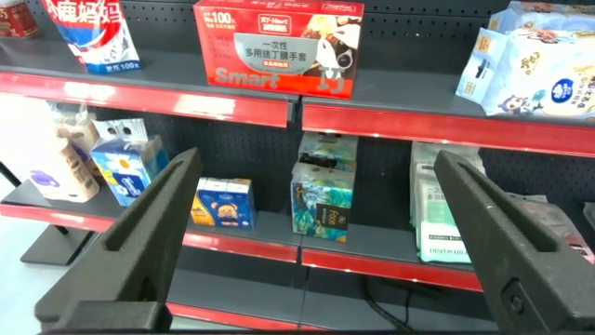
Of the pair the spot at x=223, y=96 and the spot at x=47, y=252, the one farther out is the spot at x=47, y=252.
Looking through the camera, the spot at x=579, y=28 is about 45.6 centimeters away.
Of the red box at x=278, y=46 and the spot at x=58, y=133, the one nearer the lens is the red box at x=278, y=46.
Between the spot at x=228, y=48 and the spot at x=324, y=283, the object deeper in the scene is the spot at x=324, y=283.
The scene depth at the spot at x=338, y=249 is 73.0 centimeters.
Between the spot at x=228, y=48 and the red box at x=278, y=46, the distance is 7.8 centimeters.
